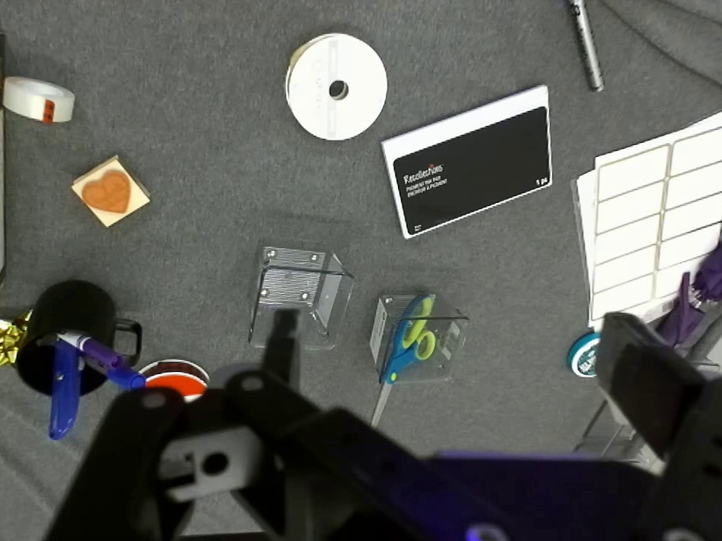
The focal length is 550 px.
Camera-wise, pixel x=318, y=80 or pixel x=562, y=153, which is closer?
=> Pixel x=318, y=80
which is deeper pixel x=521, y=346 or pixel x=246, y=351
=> Pixel x=521, y=346
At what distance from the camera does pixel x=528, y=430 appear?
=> ~92 cm
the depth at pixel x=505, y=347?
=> ~81 cm
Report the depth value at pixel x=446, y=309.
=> ~73 cm
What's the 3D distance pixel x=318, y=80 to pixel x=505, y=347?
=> ~48 cm
